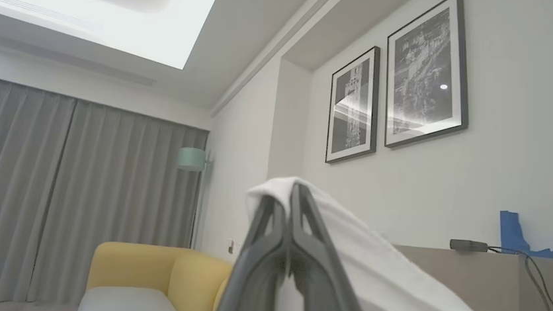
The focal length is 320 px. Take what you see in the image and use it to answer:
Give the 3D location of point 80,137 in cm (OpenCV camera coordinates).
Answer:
(-207.0, -18.5, 343.9)

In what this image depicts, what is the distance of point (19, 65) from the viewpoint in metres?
3.264

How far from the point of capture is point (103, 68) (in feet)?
11.222

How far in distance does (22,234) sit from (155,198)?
1.242m

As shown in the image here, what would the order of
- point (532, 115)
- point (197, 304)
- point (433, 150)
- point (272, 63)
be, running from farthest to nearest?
1. point (272, 63)
2. point (197, 304)
3. point (433, 150)
4. point (532, 115)

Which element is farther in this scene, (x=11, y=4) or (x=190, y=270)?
(x=11, y=4)

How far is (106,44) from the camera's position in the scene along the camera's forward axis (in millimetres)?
2889

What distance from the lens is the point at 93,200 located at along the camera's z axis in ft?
11.042

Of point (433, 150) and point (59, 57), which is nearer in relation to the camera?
point (433, 150)

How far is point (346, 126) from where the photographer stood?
194.3 centimetres

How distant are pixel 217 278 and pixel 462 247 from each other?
1.258 m

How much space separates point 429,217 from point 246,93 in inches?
82.55

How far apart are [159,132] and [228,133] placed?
3.503ft

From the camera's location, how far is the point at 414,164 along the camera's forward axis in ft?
4.686

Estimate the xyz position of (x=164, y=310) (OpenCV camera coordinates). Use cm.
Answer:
(-69.8, 96.4, 198.5)

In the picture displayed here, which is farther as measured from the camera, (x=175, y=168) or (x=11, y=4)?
(x=175, y=168)

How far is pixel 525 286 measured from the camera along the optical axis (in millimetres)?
732

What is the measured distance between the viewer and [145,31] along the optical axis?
111.38 inches

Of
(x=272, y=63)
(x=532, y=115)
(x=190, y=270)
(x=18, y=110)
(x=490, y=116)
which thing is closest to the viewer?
(x=532, y=115)

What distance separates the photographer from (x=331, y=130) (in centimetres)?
207.9

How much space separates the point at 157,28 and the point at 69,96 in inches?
57.59

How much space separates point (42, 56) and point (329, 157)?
317.3 cm

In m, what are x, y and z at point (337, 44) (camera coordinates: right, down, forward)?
(0.408, -0.741, 2.160)
